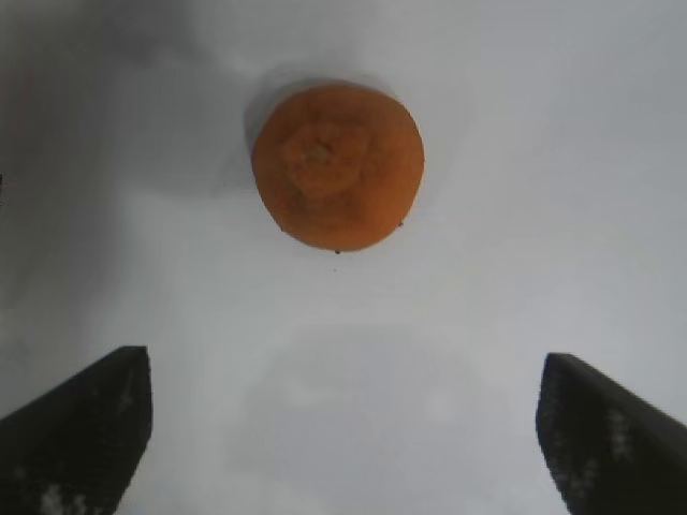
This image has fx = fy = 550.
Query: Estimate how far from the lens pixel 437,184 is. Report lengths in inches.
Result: ~10 inches
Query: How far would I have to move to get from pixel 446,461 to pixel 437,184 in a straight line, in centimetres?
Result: ~13 centimetres
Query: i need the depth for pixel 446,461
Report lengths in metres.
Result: ~0.26 metres
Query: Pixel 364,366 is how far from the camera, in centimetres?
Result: ~26 centimetres
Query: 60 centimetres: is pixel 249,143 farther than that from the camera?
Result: No
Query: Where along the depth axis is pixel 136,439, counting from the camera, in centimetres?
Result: ~11 centimetres
